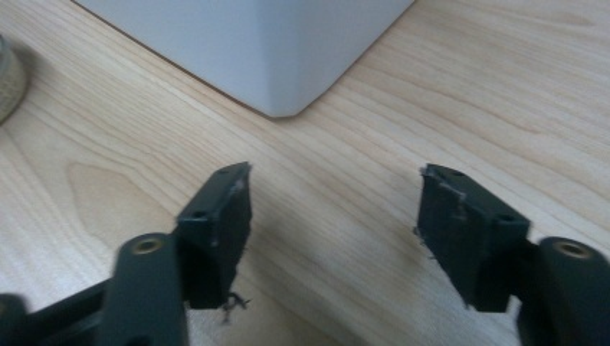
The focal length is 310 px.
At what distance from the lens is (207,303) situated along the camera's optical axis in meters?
0.072

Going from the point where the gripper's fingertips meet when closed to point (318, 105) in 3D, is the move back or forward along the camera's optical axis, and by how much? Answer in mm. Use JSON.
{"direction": "forward", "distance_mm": 29}

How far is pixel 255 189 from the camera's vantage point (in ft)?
0.396

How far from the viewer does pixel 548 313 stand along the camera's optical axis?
0.056 meters

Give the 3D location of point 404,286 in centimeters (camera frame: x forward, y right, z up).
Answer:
(10.3, 3.3, -3.7)

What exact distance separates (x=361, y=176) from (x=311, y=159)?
0.070 ft

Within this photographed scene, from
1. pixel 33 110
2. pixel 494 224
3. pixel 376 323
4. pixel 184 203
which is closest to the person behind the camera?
pixel 494 224

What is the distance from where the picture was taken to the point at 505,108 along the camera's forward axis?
0.465ft

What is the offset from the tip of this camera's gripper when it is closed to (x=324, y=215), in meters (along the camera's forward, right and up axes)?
(0.003, -0.002, -0.009)

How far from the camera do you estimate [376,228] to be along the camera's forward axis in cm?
11.3

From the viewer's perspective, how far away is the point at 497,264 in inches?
2.68

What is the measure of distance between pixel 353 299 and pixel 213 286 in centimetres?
5.0

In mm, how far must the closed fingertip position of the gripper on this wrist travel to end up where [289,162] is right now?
23

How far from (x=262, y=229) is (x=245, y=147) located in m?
0.037

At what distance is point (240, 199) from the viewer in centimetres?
8.5

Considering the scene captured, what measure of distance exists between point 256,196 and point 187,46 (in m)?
0.069

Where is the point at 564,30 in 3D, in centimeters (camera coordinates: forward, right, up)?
(17.0, 14.2, 7.7)

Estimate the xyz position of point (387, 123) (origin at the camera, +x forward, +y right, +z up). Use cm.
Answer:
(13.7, 3.6, 2.2)

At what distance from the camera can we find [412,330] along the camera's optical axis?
0.096 m

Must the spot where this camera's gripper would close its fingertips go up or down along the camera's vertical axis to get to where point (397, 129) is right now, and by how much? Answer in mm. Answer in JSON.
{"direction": "up", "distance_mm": 25}

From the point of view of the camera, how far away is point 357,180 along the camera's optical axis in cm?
12.3

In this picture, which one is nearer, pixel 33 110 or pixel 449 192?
pixel 449 192

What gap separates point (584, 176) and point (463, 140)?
4.8cm

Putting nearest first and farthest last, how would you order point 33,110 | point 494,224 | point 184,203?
1. point 494,224
2. point 184,203
3. point 33,110

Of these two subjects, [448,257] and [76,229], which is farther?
[76,229]

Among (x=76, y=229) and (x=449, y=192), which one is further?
(x=76, y=229)

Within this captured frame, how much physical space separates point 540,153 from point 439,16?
95 mm
